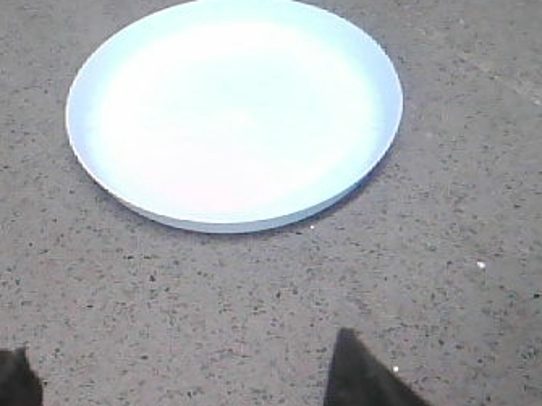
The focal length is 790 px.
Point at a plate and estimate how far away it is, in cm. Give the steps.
Pixel: (224, 115)
Edge pixels: (67, 114), (400, 114)
Size in pixels = 400 − 67 = 333 px
Actual size ≈ 18.1 cm
Distance = focal length × actual size / size in pixels = 790 × 18.1 / 333 = 42.9 cm
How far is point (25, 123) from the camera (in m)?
0.47
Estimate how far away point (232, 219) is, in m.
0.39
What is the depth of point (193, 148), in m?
0.43
